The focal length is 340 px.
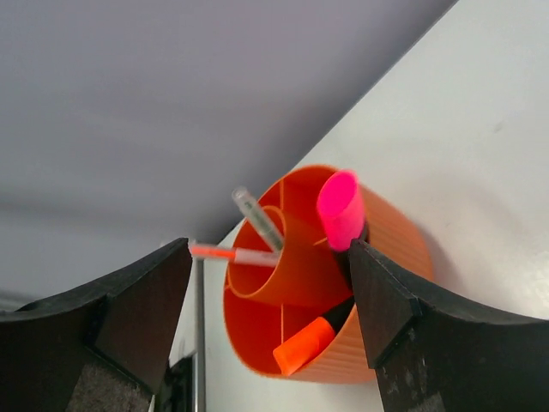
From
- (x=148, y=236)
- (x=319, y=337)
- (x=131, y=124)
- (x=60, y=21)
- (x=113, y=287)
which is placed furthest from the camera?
(x=148, y=236)

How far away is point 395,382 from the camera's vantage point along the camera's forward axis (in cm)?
8.9

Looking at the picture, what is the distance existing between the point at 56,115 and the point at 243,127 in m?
0.221

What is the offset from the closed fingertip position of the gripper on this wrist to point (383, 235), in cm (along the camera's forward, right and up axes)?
(5.3, 6.7, 0.0)

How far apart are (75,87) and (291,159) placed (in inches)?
10.94

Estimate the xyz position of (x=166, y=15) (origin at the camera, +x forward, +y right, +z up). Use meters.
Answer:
(0.340, -0.117, 0.192)

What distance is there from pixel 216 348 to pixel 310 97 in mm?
336

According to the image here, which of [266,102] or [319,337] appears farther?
[266,102]

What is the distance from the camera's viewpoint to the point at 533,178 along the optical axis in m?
0.216

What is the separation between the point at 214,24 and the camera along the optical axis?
35.3cm

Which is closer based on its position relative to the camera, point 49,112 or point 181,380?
point 49,112

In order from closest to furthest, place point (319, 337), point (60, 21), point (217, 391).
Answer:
point (319, 337) < point (60, 21) < point (217, 391)

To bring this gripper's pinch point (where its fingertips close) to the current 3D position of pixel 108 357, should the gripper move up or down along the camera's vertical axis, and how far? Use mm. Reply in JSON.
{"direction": "down", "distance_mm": 18}

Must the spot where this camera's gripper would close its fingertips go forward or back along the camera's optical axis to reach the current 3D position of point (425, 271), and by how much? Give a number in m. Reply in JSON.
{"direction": "forward", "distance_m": 0.082}

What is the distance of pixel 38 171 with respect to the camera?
0.436 meters

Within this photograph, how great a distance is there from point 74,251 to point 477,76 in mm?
605

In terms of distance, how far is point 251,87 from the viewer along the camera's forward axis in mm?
407

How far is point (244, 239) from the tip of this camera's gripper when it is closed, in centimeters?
13.0

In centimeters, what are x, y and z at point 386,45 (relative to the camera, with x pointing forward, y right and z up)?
(39.4, 12.3, 18.7)

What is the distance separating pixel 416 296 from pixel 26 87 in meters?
0.448

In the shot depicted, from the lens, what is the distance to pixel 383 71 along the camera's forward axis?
41.4cm

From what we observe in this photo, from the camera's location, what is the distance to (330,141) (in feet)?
1.316

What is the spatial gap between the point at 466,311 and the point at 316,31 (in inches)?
14.57

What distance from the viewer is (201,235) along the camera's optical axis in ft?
1.879

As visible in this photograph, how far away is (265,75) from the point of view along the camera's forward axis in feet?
1.307

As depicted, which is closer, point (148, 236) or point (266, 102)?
point (266, 102)

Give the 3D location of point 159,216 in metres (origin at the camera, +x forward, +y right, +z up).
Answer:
(0.528, -0.192, -0.021)
